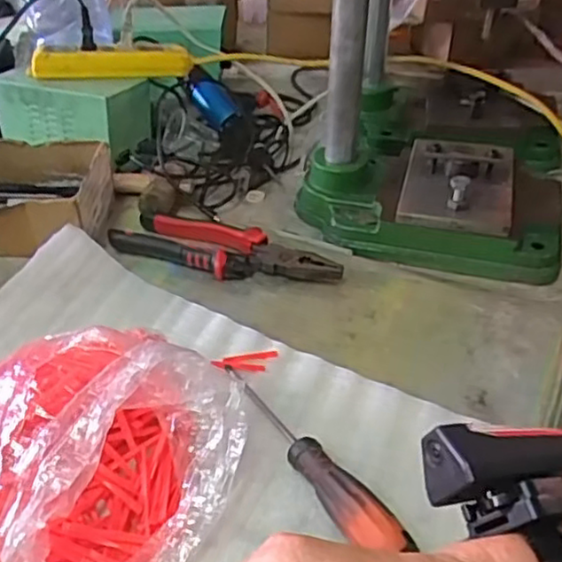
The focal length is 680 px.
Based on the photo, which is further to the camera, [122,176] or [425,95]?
[425,95]

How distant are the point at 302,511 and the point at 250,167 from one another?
45.5 centimetres

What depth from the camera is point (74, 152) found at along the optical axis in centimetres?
71.6

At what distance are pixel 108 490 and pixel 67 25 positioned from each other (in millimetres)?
638

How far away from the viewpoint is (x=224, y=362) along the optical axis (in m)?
0.539

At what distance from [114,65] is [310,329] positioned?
0.417 meters

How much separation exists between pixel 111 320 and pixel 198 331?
0.276 feet

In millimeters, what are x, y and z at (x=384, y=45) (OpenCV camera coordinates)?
(119, -277, 841)

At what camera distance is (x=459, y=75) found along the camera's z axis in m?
0.846

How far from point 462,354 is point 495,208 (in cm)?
16.8

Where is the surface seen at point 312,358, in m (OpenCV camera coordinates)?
(0.024, 0.063, 0.548)

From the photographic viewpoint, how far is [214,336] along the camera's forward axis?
0.570 m

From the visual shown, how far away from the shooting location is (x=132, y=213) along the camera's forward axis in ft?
2.357

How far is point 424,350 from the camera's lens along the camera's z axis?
0.561 metres

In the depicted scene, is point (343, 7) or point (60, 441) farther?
point (343, 7)

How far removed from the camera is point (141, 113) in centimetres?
81.5

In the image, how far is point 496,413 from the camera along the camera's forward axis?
513mm

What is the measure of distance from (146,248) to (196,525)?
32.7 centimetres

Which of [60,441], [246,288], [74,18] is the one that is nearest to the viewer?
[60,441]

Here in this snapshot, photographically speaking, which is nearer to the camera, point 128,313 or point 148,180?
point 128,313

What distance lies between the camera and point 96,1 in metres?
0.865

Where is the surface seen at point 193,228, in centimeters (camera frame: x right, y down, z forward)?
(-8.8, -5.1, 67.0)

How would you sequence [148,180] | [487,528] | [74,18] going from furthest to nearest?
[74,18] → [148,180] → [487,528]
